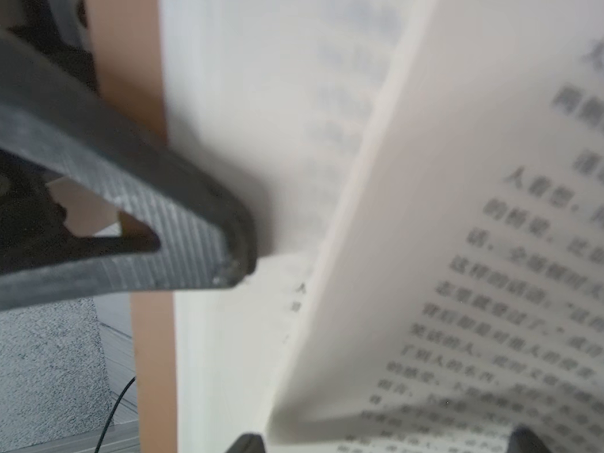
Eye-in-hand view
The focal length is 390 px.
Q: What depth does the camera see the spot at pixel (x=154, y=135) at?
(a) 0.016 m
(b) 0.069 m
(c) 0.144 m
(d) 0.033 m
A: b
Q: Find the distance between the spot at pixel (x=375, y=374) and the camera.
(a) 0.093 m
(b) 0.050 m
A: a
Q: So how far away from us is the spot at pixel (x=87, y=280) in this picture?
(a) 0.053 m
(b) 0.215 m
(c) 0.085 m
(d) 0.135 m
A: c
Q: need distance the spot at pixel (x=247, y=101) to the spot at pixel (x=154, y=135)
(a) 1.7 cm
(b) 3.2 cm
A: a
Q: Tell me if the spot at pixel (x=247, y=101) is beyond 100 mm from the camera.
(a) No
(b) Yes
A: a
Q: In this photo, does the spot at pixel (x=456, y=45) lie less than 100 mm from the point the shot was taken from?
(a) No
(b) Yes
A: b
